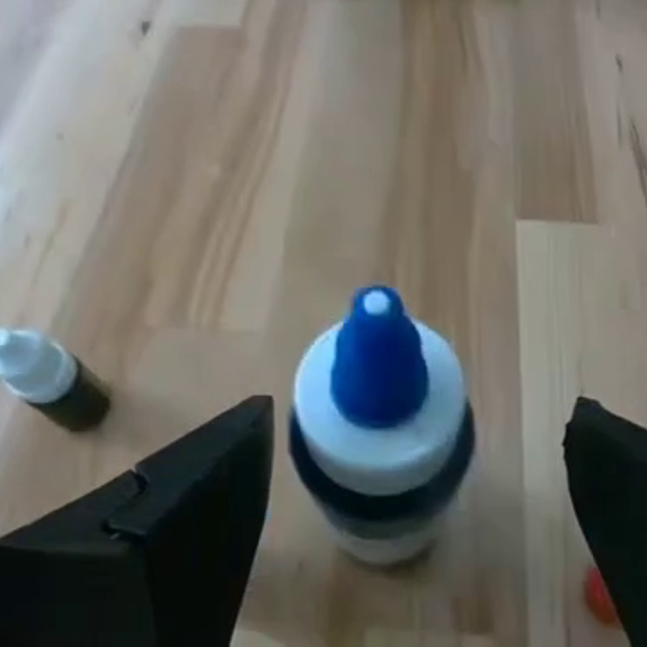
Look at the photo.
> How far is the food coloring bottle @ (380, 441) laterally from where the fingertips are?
Left 0.9cm
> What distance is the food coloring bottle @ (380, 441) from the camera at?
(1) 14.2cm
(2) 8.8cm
2
